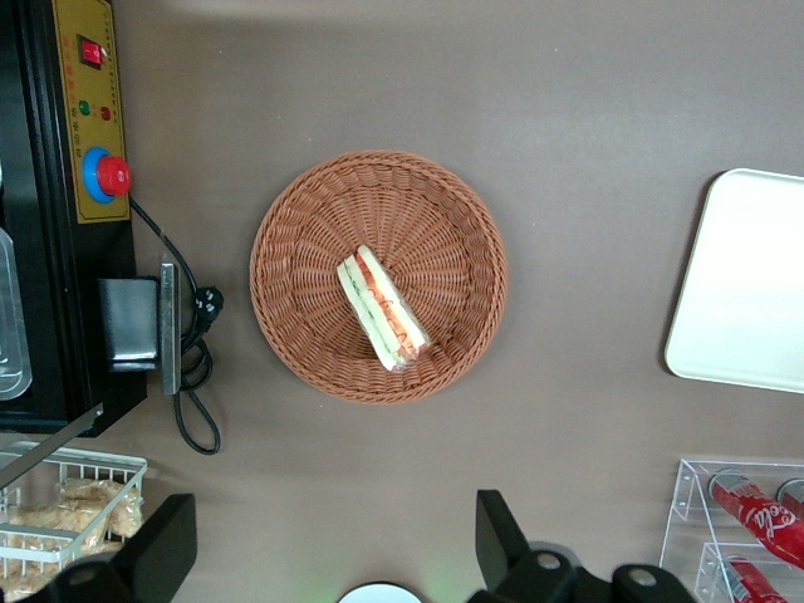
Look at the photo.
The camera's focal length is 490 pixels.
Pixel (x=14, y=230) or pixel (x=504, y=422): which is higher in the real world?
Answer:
pixel (x=14, y=230)
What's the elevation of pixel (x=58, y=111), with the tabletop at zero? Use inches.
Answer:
4.8 inches
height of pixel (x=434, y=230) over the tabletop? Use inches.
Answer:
0.6 inches
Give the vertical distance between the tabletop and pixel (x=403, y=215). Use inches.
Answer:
0.6 inches
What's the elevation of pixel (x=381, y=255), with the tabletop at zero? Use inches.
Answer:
0.7 inches
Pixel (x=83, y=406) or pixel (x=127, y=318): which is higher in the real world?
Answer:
pixel (x=83, y=406)
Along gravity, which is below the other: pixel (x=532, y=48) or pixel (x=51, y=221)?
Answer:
pixel (x=532, y=48)
